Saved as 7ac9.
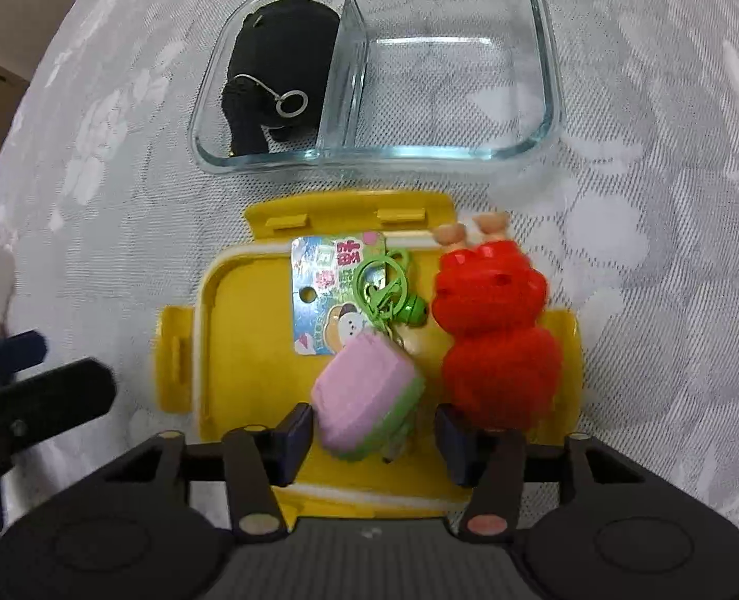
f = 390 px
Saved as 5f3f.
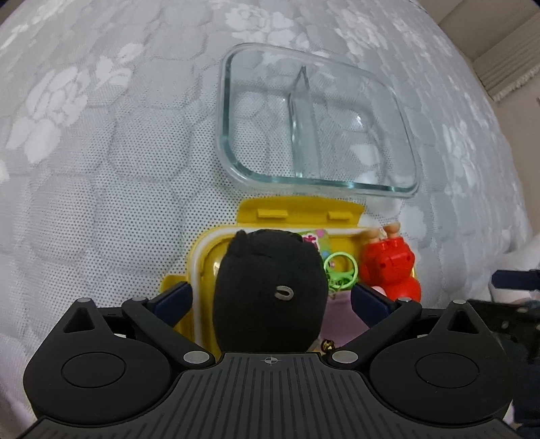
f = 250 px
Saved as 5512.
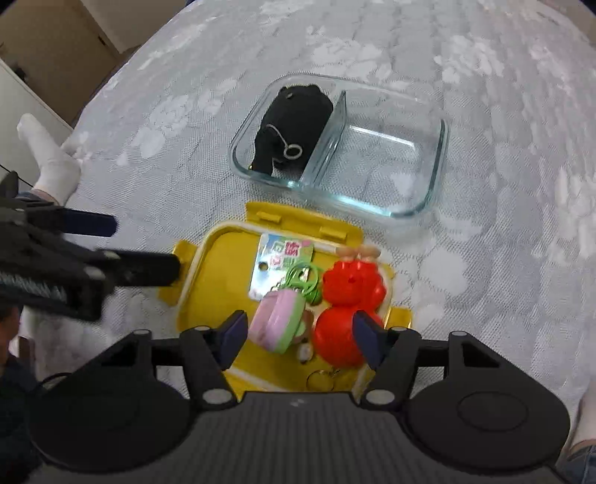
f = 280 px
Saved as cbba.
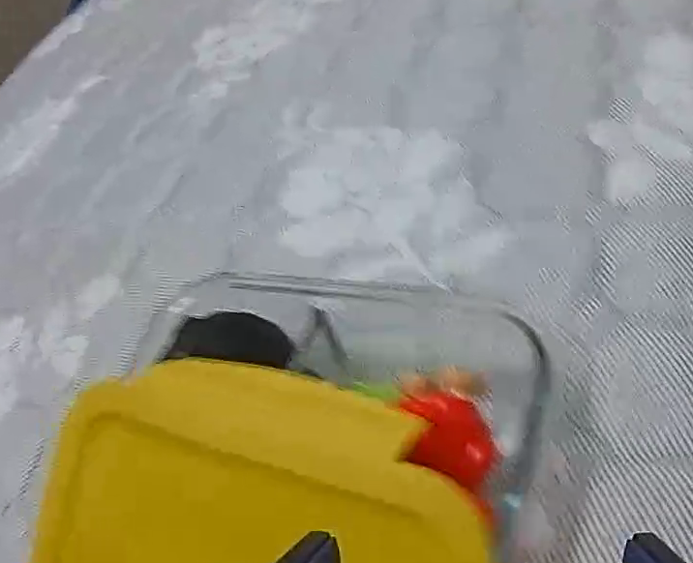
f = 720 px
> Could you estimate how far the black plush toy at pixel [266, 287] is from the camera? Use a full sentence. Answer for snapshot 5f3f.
Looking through the camera, the black plush toy at pixel [266, 287] is about 11.9cm away.
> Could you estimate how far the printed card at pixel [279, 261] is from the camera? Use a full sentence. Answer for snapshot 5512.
In camera coordinates, the printed card at pixel [279, 261] has a depth of 24.3cm.
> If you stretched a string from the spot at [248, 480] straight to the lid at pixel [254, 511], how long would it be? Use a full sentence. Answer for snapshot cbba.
The vector from the spot at [248, 480] to the lid at pixel [254, 511] has a length of 1.1cm.
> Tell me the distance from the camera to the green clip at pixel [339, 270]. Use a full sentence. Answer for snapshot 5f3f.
The camera's distance to the green clip at pixel [339, 270] comes out to 19.7cm.
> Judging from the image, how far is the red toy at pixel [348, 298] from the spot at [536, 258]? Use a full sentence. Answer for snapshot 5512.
The distance from the red toy at pixel [348, 298] to the spot at [536, 258] is 21.5cm.
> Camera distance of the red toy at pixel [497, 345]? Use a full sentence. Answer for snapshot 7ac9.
The red toy at pixel [497, 345] sits 14.1cm from the camera.
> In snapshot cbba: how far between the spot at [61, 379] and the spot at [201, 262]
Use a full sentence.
The spot at [201, 262] lies at a distance from the spot at [61, 379] of about 11.1cm.
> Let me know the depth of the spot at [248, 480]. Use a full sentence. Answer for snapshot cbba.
The camera sees the spot at [248, 480] at a depth of 23.4cm.
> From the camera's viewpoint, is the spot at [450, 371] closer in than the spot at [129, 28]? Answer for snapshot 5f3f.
Yes.
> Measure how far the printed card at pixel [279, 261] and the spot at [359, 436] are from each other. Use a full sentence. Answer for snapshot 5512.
The 3D distance between the printed card at pixel [279, 261] and the spot at [359, 436] comes to 20.4cm.
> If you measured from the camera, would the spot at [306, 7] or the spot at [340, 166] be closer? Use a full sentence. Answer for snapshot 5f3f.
Checking the spot at [306, 7] against the spot at [340, 166], the one with less depth is the spot at [340, 166].
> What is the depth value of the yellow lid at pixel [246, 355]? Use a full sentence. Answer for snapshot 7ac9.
Seen from the camera, the yellow lid at pixel [246, 355] lies at a depth of 21.1cm.
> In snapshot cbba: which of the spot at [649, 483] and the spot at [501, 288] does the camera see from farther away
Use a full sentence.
Given the spot at [649, 483] and the spot at [501, 288], the farther one from the lens is the spot at [501, 288].
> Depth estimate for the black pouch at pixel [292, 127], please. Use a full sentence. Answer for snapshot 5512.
Looking through the camera, the black pouch at pixel [292, 127] is about 23.2cm away.
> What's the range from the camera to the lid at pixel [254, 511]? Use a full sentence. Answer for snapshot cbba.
Measured from the camera, the lid at pixel [254, 511] is 23.0cm away.
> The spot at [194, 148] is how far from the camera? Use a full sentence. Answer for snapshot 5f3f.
The camera's distance to the spot at [194, 148] comes out to 20.2cm.
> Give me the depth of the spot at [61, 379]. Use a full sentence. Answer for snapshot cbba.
Relative to the camera, the spot at [61, 379] sits at a depth of 40.8cm.
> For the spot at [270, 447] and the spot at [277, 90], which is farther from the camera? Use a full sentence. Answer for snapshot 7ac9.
Of the spot at [270, 447] and the spot at [277, 90], the one sitting further away is the spot at [277, 90].
